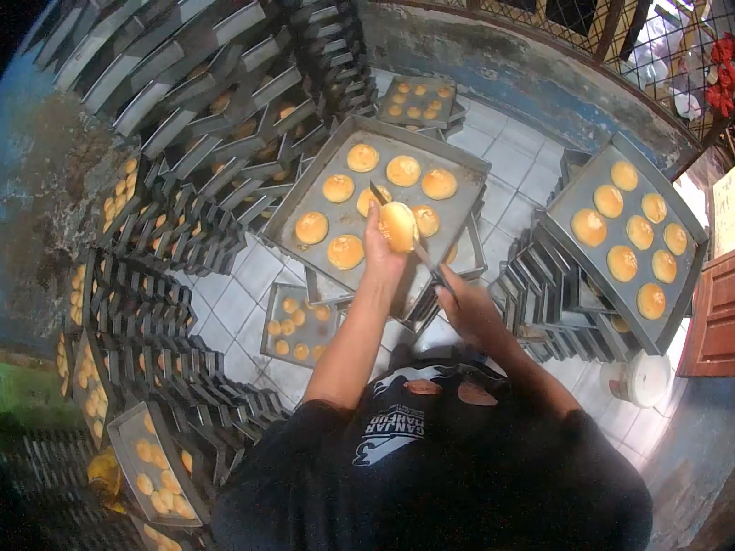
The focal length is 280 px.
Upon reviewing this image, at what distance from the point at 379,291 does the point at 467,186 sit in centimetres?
39.5

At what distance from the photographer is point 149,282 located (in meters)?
1.400

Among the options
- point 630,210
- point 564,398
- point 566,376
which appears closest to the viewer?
point 564,398

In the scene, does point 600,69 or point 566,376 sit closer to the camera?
point 600,69

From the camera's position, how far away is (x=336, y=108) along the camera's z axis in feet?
4.783

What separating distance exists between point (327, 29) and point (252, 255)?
1454 millimetres

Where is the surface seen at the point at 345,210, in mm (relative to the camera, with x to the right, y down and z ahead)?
(-61, -172, 739)

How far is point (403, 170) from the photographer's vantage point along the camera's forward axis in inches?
26.89

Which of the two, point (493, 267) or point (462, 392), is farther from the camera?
point (493, 267)

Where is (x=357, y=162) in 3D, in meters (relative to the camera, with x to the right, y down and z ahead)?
(-0.030, -0.312, 0.741)

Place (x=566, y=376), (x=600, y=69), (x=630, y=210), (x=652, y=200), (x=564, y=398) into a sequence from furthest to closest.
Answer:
(x=566, y=376), (x=600, y=69), (x=630, y=210), (x=652, y=200), (x=564, y=398)

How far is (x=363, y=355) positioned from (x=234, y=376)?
5.190 feet

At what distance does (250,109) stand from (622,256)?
1012mm

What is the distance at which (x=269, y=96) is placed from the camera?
0.634m

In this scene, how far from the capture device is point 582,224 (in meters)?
0.488

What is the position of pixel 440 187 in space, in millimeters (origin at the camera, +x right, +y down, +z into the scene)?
(178, -217, 659)

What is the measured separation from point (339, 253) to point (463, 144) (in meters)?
1.473

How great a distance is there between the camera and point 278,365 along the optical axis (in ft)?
4.864

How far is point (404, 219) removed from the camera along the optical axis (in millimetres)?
455

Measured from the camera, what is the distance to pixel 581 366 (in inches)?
44.16

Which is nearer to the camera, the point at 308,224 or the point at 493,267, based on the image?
the point at 308,224

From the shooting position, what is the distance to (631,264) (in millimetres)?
423

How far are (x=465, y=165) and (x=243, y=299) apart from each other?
1.582m
